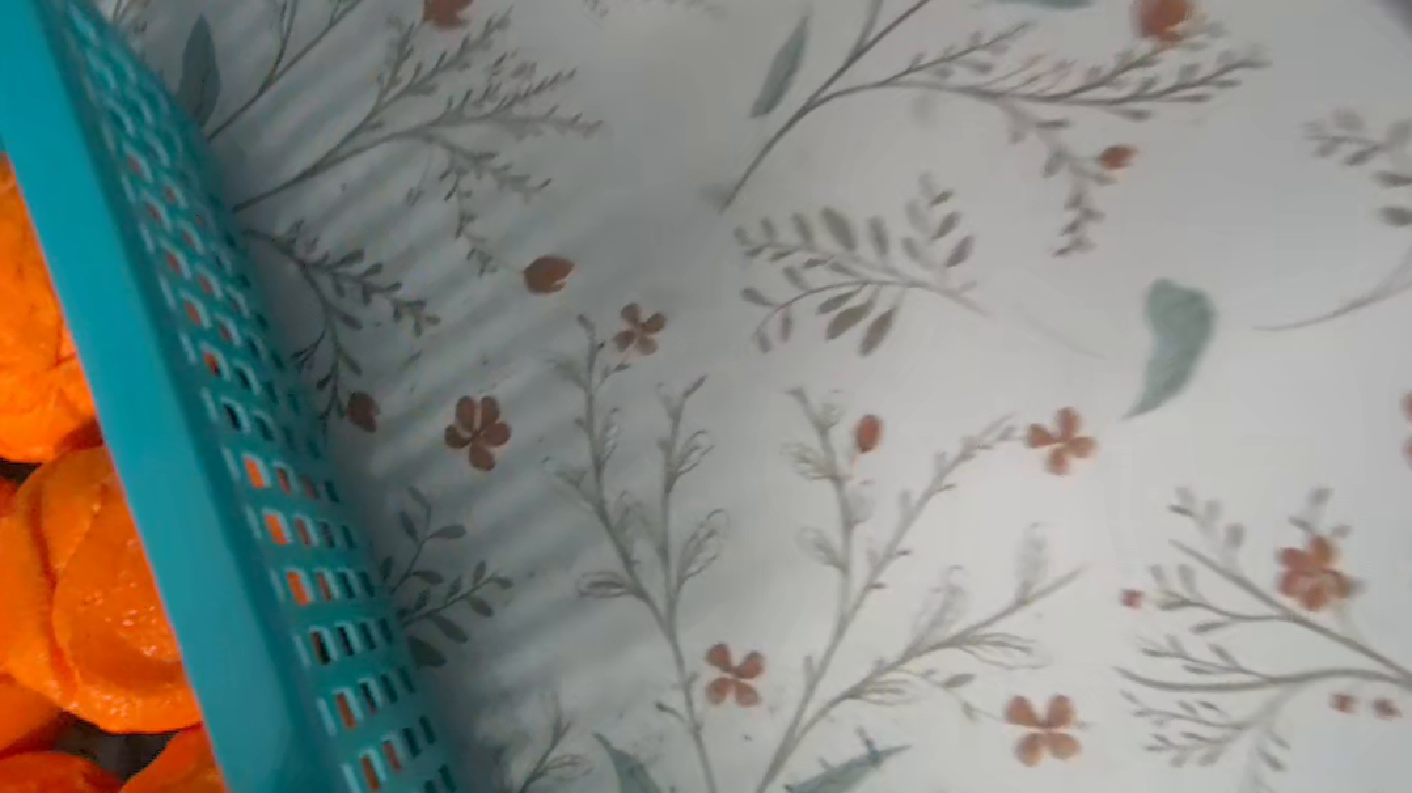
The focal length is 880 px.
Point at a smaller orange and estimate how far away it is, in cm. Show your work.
Position in the image: (89, 635)
Edge pixels: (28, 477), (118, 731)
Span in the image = √((118 − 28)² + (731 − 477)²) = 269 px
True span ≈ 4.9 cm
Distance from the camera = focal length × true span ÷ span in the image = 880 × 4.9 ÷ 269 = 16.0 cm
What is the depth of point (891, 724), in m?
0.186
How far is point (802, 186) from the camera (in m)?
0.202
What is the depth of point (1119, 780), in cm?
17.6
